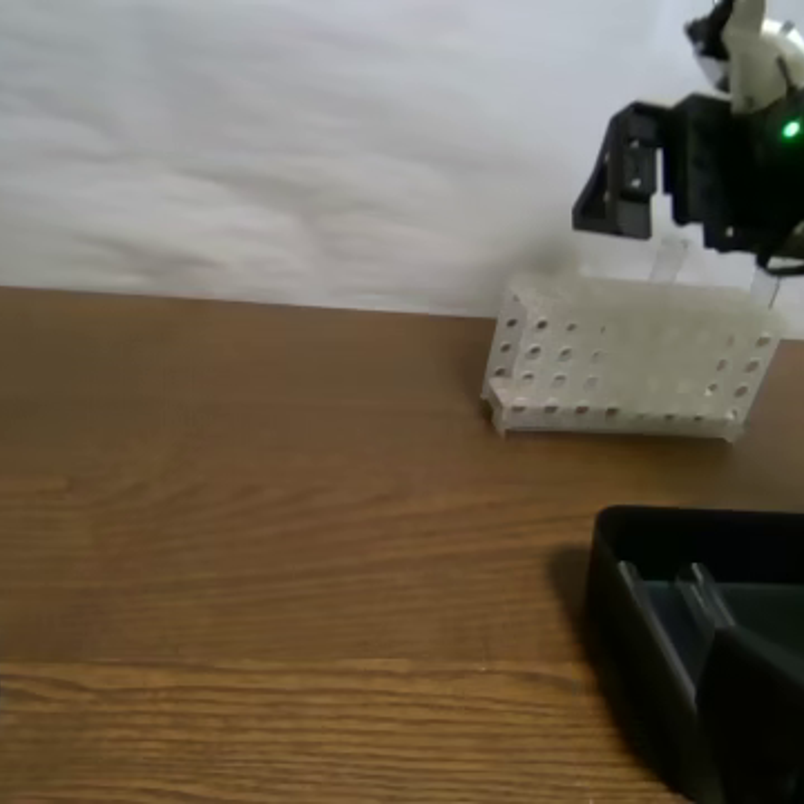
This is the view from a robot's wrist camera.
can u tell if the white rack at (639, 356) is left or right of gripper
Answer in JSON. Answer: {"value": "right"}
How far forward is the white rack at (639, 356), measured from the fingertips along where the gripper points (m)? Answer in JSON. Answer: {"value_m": 0.374}
